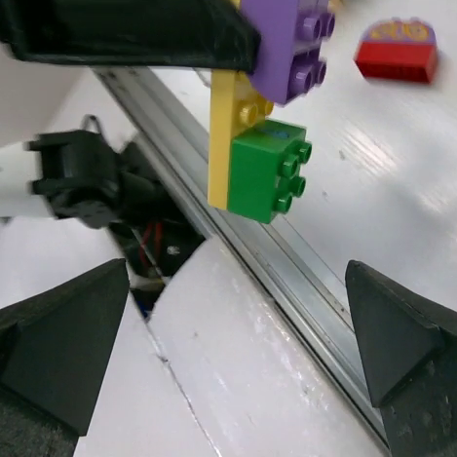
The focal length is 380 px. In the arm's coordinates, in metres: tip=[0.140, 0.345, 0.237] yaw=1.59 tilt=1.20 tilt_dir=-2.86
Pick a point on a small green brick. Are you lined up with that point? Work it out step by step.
Small green brick: pixel (268, 152)
Going straight down, the gripper lands at: (385, 297)
Error right in the image ≈ 0.024 m (measured in the arm's xy plane; from this camera angle, the point appears left of the landing spot)
Error up in the image ≈ 0.039 m
Image right, in the arm's axes = (cos(yaw), sin(yaw)) = (cos(1.59), sin(1.59)) = (-0.019, 1.000)
Image up, in the arm's axes = (-sin(yaw), cos(yaw)) = (-1.000, -0.019)
Move = error right × image right + error up × image up = 0.024 × (-0.019, 1.000) + 0.039 × (-1.000, -0.019) = (-0.039, 0.023) m
New position = tip + move = (0.140, 0.345) + (-0.039, 0.023) = (0.101, 0.368) m
Length of the move = √((-0.039)² + 0.023²) = 0.045 m
Lined up (within 0.02 m)? 0.045 ≥ 0.02, so no
